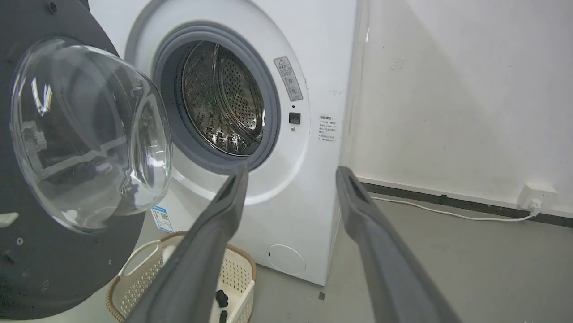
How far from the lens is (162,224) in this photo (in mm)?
749

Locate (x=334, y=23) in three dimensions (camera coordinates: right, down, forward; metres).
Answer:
(0.073, -0.199, 0.320)

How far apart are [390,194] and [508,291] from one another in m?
0.480

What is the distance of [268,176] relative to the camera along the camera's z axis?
507 mm

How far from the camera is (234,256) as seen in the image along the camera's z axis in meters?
0.554

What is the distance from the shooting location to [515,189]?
78.8cm

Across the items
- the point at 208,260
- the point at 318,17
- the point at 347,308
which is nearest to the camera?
the point at 208,260

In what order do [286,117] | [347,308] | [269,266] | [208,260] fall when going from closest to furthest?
[208,260] < [286,117] < [347,308] < [269,266]

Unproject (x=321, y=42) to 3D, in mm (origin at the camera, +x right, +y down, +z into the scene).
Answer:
(56, -178, 337)

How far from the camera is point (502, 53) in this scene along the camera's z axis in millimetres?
644

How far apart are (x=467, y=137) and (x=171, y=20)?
0.979 metres

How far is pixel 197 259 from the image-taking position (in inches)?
2.60

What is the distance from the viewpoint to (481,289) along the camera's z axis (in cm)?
58.6

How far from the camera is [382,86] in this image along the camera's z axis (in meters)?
0.808

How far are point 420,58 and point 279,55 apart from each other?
1.972 feet

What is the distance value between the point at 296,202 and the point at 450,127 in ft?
2.241

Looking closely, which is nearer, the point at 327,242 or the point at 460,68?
the point at 327,242

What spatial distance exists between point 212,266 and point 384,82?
34.84 inches

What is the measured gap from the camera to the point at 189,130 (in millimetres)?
617

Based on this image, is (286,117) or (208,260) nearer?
(208,260)

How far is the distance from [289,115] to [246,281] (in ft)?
1.394

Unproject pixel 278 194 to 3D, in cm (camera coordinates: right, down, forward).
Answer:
(-1.6, 8.0, 49.6)

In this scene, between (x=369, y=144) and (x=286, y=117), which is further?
(x=369, y=144)
